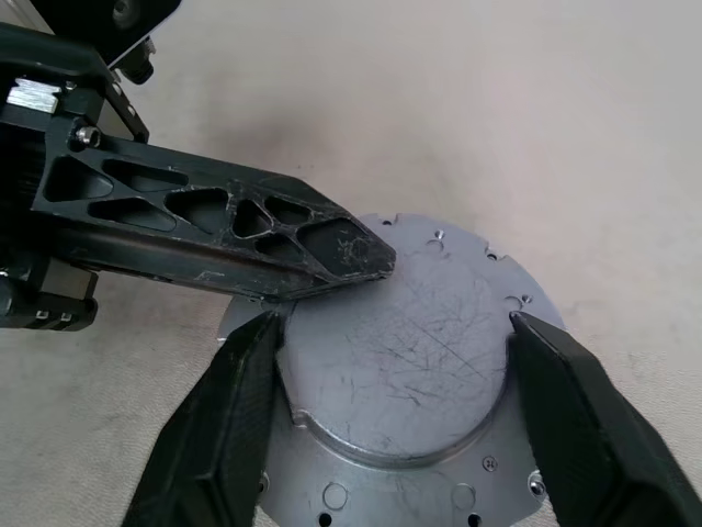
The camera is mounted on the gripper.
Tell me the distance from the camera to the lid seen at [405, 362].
Approximately 9cm.
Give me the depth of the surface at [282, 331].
I'd estimate 10cm.
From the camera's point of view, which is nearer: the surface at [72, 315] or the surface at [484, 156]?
The surface at [72, 315].
